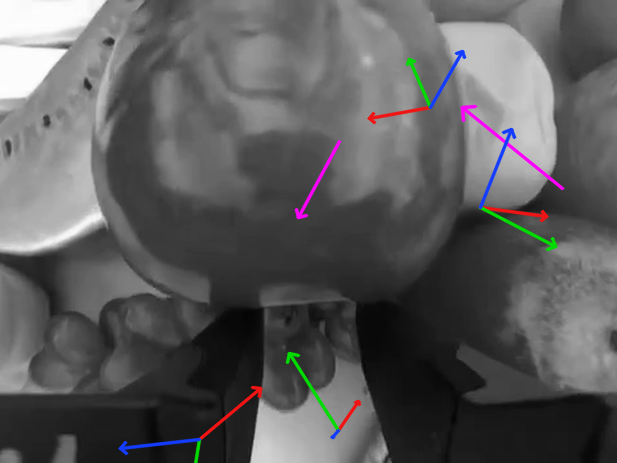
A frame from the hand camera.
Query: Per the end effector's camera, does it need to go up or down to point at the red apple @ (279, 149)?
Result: up
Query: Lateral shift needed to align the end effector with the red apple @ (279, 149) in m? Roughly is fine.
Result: left by 0.01m
